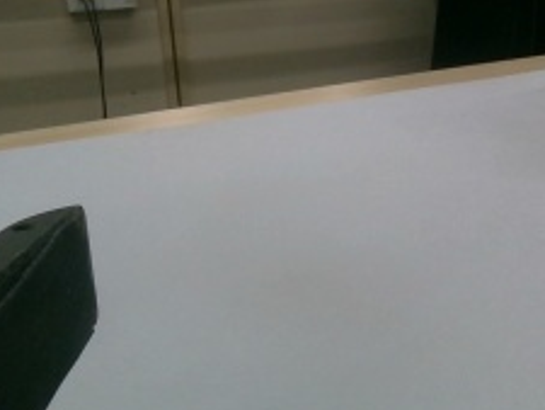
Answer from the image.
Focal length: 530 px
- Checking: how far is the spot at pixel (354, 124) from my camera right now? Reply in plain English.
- In camera coordinates, the spot at pixel (354, 124) has a depth of 422 mm.
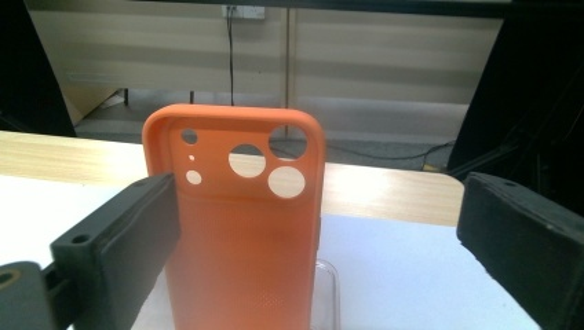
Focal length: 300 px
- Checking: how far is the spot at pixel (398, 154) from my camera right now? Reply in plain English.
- In camera coordinates, the spot at pixel (398, 154) has a depth of 1512 mm.
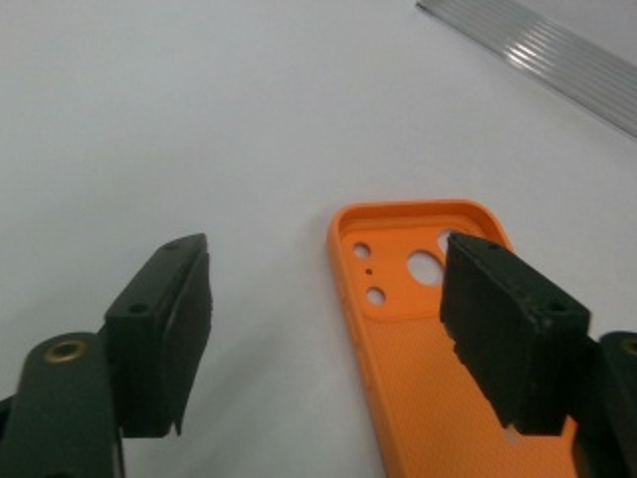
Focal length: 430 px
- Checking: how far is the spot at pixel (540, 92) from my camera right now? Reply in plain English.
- In camera coordinates, the spot at pixel (540, 92) has a depth of 292 mm.
